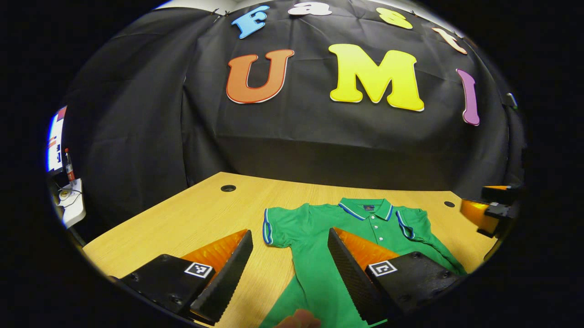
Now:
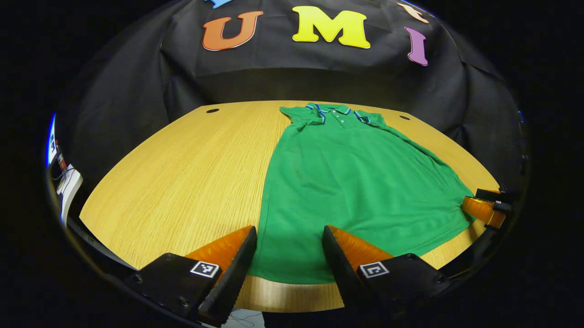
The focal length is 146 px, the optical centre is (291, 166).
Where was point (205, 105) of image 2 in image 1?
[226, 171]
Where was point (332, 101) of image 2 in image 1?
[371, 188]
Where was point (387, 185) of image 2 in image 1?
out of view
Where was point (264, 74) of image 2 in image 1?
[294, 148]
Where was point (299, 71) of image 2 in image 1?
[336, 148]
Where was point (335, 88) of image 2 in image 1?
[377, 171]
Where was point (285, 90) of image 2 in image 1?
[318, 172]
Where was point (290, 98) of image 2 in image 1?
[321, 182]
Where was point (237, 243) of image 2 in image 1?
on the gripper
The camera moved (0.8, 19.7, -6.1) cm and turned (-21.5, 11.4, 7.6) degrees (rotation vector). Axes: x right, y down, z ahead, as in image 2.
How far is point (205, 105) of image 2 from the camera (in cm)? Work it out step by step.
Match in image 1: (226, 171)
Lens distortion: too large to triangulate
Depth by eye ≈ 55.8 cm
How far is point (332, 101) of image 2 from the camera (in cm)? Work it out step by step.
Match in image 1: (371, 188)
Lens distortion: too large to triangulate
Depth by eye ≈ 58.0 cm
